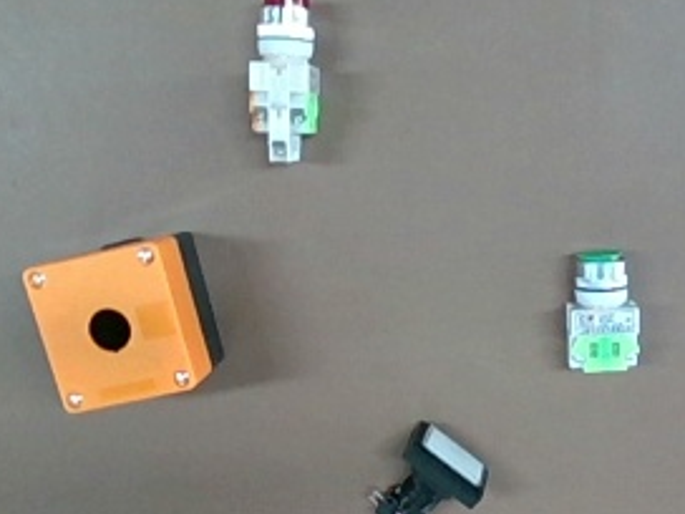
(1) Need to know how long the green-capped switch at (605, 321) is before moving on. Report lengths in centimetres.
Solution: 6.5
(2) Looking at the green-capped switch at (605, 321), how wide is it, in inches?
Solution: 1.5
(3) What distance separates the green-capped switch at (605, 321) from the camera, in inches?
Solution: 20.7
